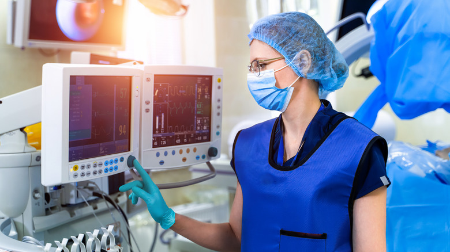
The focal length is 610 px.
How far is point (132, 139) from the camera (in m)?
1.541
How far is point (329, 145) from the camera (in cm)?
144.6
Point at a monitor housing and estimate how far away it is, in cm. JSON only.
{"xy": [89, 121], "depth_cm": 142.4}
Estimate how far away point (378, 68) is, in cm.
184.7
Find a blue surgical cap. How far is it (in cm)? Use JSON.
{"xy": [300, 40], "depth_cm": 149.0}
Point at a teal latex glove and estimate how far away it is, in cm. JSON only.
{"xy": [150, 197], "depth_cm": 143.6}
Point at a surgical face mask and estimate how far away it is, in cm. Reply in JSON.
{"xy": [269, 91], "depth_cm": 150.3}
